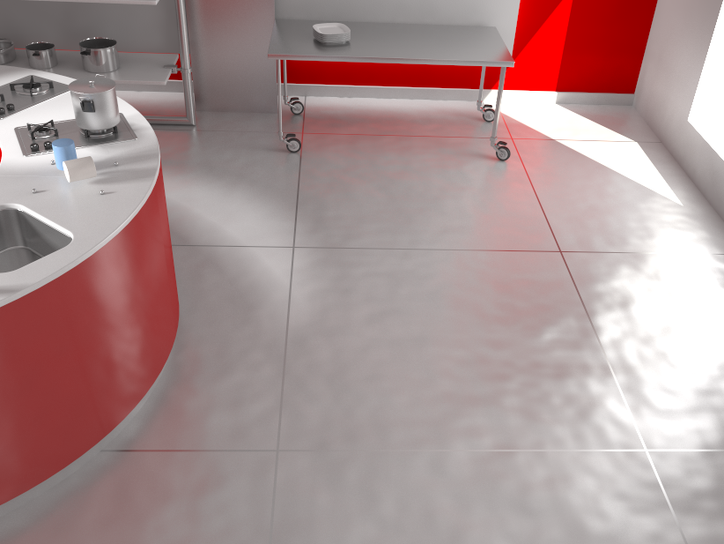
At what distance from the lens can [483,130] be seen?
573 cm

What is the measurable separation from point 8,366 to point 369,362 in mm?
1564

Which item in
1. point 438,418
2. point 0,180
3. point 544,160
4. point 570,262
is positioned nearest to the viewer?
point 0,180

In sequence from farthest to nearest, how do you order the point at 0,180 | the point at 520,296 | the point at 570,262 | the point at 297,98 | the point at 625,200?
1. the point at 297,98
2. the point at 625,200
3. the point at 570,262
4. the point at 520,296
5. the point at 0,180

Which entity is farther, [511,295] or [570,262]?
[570,262]

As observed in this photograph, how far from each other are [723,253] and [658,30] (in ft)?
7.05

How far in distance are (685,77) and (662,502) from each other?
3410 millimetres

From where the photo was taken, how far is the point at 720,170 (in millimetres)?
4799

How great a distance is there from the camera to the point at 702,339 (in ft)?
12.4

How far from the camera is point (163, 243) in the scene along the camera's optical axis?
3.23 metres

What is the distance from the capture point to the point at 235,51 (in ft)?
18.3

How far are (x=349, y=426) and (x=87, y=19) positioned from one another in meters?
3.77

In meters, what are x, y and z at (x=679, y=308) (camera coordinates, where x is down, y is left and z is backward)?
(0.19, -1.64, -3.98)

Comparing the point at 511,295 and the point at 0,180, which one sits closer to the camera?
the point at 0,180

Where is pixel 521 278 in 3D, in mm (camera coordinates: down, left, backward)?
(33, -855, -4159)

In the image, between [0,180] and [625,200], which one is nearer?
[0,180]

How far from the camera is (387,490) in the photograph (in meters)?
2.94

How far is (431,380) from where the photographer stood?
3461 mm

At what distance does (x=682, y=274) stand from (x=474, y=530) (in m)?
2.18

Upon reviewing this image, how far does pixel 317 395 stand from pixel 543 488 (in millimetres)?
1015

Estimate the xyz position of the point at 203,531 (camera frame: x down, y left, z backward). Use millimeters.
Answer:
(920, 565, -2762)

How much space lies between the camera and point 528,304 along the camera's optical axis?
3.96 m

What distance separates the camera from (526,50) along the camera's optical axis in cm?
599
